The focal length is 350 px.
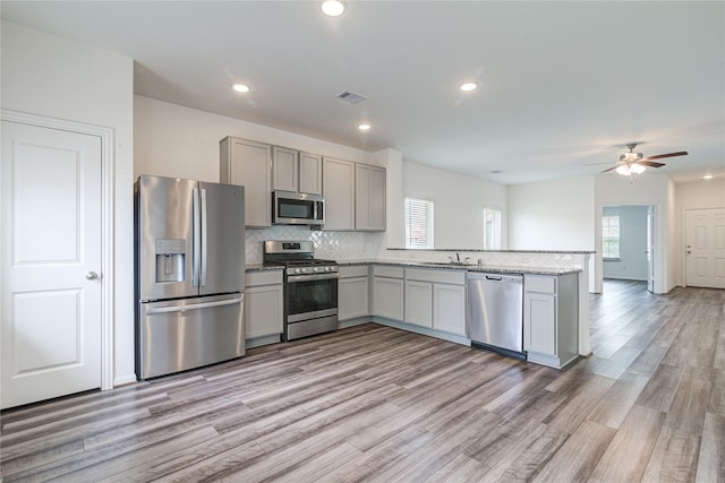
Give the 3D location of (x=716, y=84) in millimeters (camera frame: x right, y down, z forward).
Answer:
(3326, -1479, 3246)

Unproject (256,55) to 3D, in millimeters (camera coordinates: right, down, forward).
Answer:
(-861, -1510, 2809)

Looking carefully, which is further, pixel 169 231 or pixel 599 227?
pixel 599 227

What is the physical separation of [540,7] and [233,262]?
10.6ft

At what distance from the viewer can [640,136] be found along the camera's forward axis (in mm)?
4883

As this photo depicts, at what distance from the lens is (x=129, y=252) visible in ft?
9.55

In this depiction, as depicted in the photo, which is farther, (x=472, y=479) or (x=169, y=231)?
(x=169, y=231)

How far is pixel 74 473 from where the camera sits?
1.80 meters

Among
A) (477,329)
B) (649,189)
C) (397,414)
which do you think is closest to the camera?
(397,414)

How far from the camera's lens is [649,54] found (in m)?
2.75

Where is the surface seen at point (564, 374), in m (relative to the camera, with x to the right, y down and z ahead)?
(1.84, 1.22, 3.15)

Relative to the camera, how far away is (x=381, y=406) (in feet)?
8.30

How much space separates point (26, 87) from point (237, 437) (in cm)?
285

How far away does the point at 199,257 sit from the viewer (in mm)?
3201

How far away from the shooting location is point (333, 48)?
2.68 m

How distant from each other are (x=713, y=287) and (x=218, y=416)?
11.1 meters

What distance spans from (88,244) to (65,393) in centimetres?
114

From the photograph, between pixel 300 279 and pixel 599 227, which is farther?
pixel 599 227

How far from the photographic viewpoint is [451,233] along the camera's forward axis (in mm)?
7551

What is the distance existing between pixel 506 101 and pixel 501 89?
33cm

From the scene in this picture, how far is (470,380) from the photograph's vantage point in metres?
3.00

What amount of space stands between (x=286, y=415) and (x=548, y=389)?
2109 mm

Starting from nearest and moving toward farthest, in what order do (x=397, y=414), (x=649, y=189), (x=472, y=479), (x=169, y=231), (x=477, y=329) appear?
(x=472, y=479)
(x=397, y=414)
(x=169, y=231)
(x=477, y=329)
(x=649, y=189)
